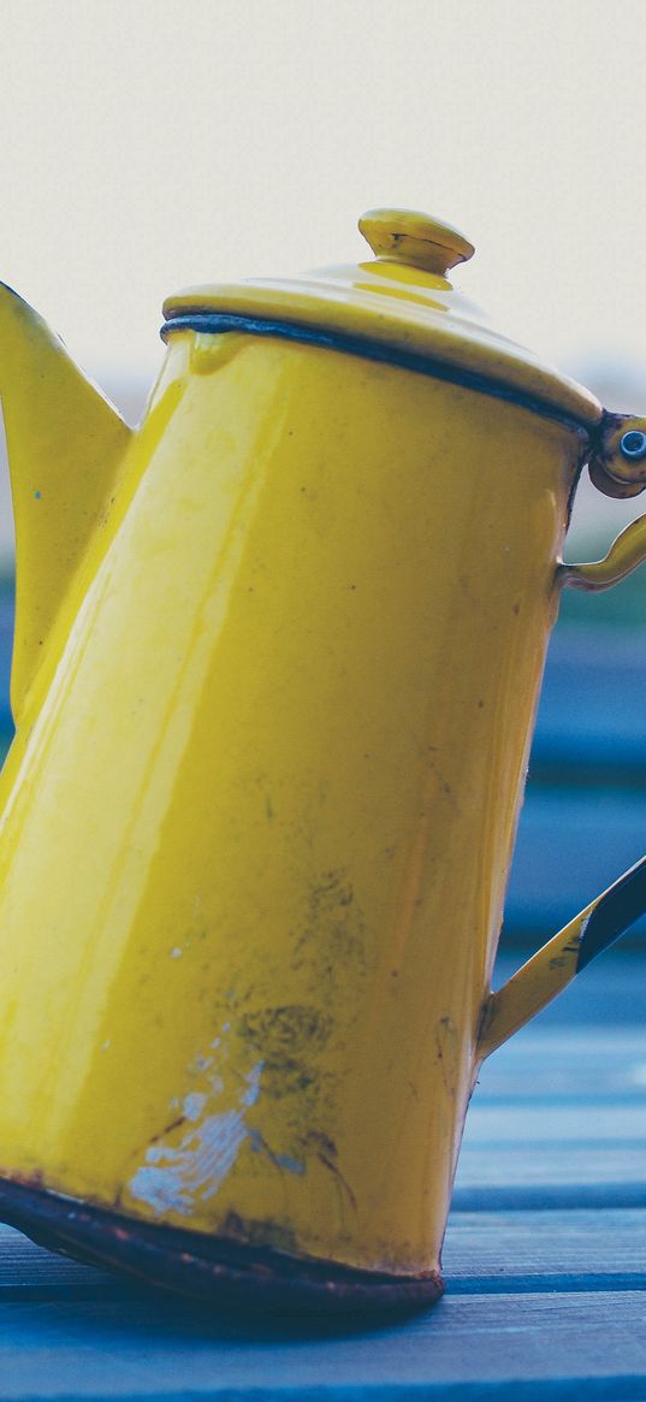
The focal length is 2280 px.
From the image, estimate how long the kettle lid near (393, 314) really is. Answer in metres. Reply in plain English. Around 0.101 meters long.
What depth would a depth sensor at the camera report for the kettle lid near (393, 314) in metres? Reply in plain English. 0.520 meters.
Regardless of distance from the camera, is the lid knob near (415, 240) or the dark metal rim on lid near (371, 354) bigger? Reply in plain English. The dark metal rim on lid, by longest dimension.
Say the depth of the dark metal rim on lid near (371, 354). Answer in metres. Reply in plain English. I'd say 0.519 meters.
